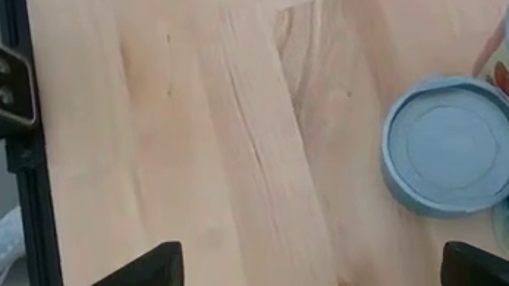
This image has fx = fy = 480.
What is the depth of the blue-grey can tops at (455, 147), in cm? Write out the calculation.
Real span ≈ 6.4 cm
Opposite edges: (455, 77), (455, 216)
Span in the image = 216 - 77 = 139 px
Distance from the camera = focal length × real span / span in the image = 480 × 6.4 / 139 = 22.1 cm
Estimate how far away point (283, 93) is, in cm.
26.6
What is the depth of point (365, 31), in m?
0.265
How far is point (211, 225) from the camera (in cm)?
25.8
